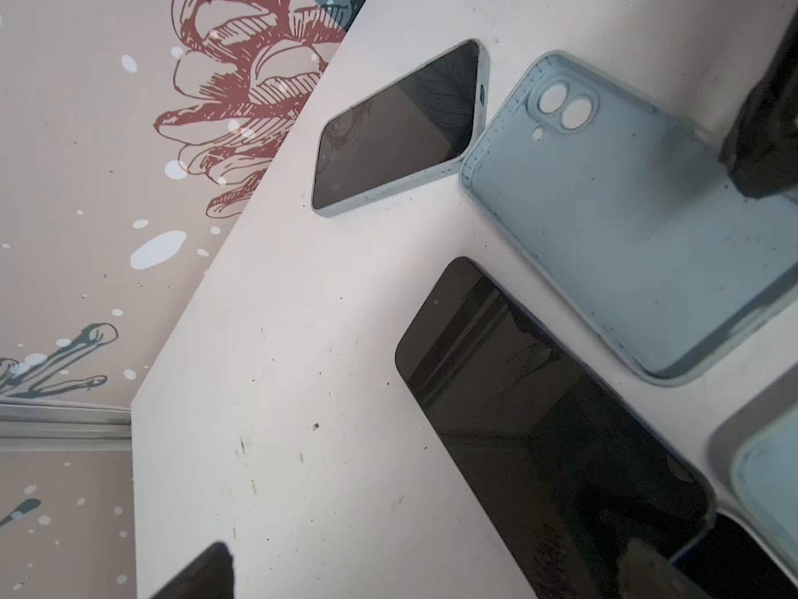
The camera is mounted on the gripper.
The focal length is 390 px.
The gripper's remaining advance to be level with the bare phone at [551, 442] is 0.064 meters.
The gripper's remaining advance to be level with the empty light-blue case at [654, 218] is 0.098 meters.
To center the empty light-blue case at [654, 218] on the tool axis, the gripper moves 0.094 meters right and 0.056 meters up.
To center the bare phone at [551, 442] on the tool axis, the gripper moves 0.053 meters right and 0.021 meters down.
